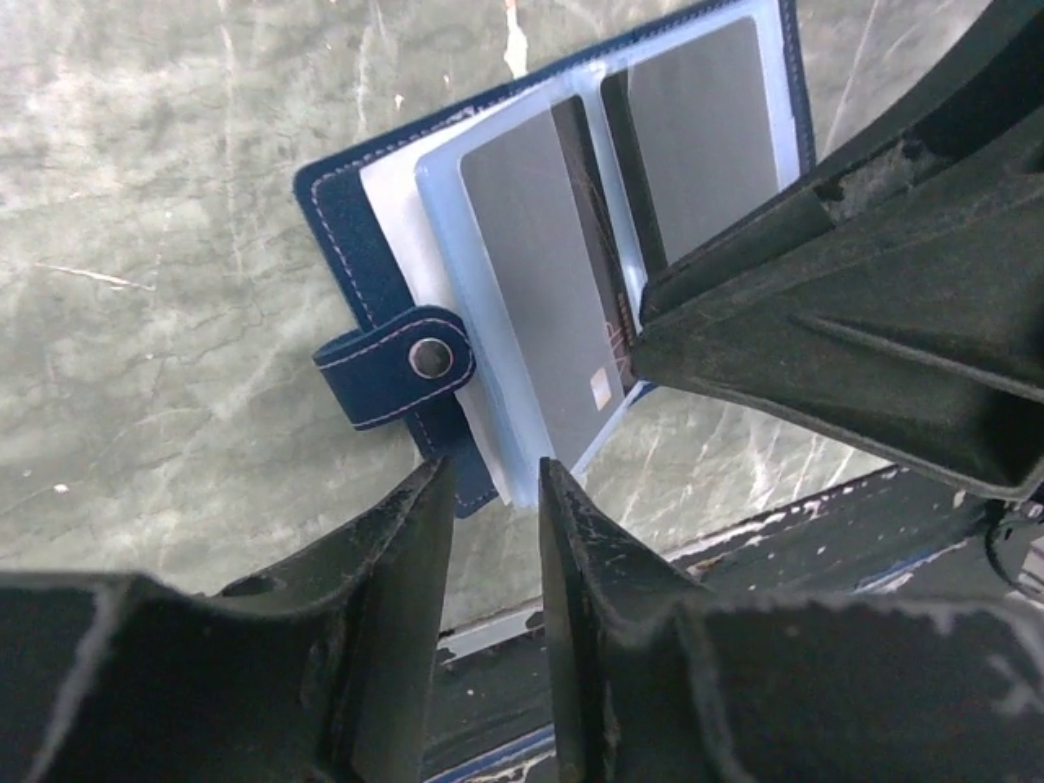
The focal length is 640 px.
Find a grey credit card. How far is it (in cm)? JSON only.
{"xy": [530, 180], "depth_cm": 14.9}
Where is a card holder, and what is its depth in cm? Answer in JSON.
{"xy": [433, 351], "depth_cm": 14.4}
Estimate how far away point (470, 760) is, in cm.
23.4
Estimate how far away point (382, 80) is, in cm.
15.0
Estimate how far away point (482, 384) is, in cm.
15.2
